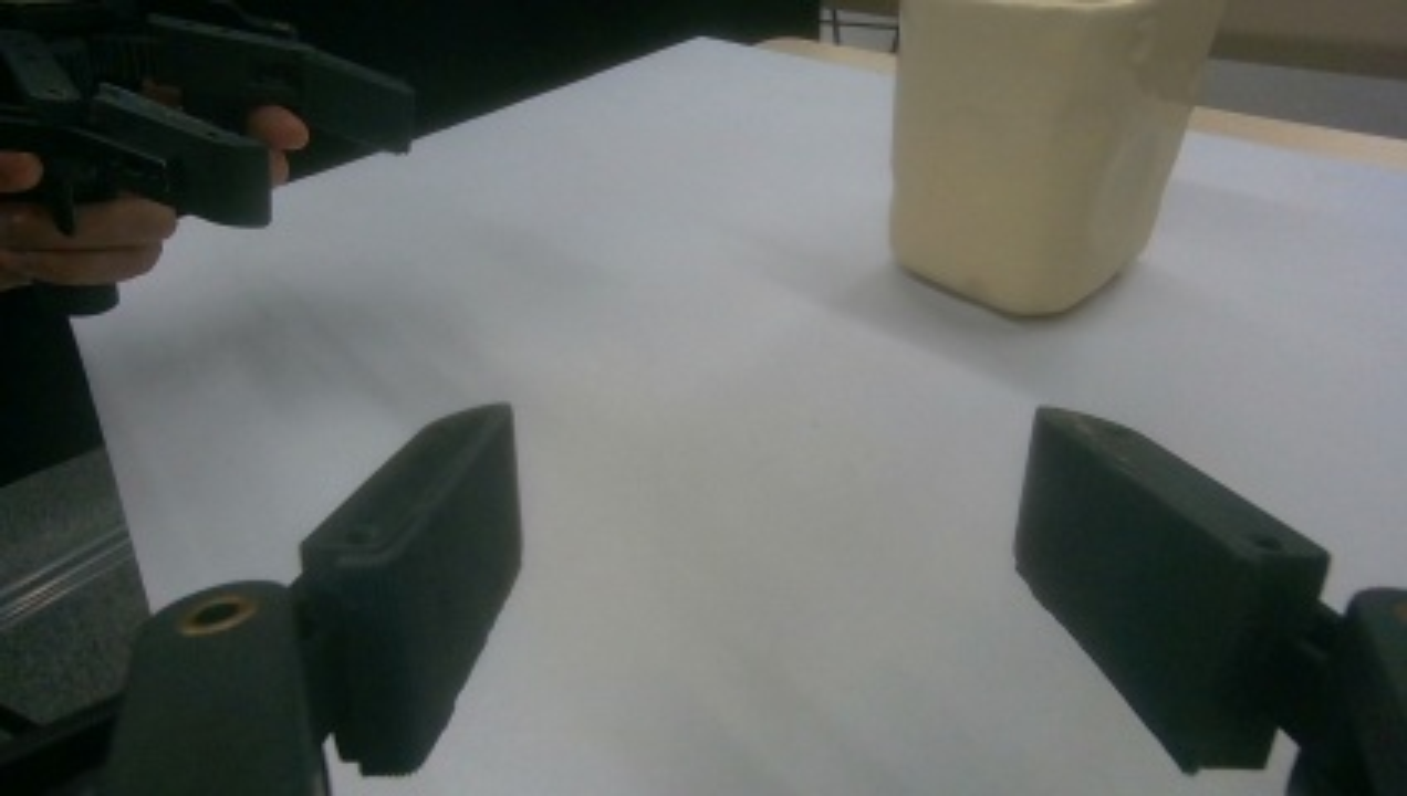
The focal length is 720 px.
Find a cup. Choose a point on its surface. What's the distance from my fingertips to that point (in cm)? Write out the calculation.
Where the fingertips would meet: pixel (759, 440), depth ≈ 11.2 cm
Cup: pixel (1040, 140), depth ≈ 22.7 cm
Forward = object depth − fingertip depth = 22.7 − 11.2 = 11.5 cm
Right of the fingertips ≈ 9.8 cm
Down from the fingertips ≈ -8.8 cm
Total distance = √(forward² + right² + down²) = √(11.5² + 9.8² + (-8.8)²) = 17.5 cm
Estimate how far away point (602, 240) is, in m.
0.364
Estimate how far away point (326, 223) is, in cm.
41.3
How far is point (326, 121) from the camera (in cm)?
25.9
